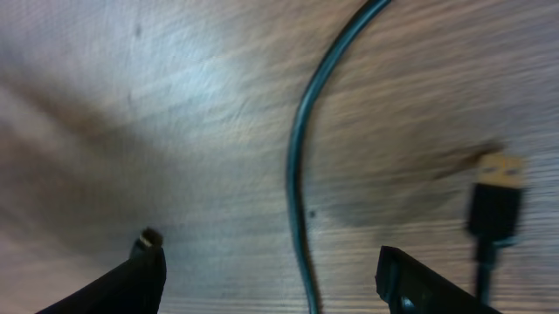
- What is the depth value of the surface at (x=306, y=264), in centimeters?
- about 15.1 cm
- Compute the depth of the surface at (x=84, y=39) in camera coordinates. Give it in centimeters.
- about 14.0 cm
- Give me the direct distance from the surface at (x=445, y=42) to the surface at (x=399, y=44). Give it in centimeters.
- about 1.5 cm
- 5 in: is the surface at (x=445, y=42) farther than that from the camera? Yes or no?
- no
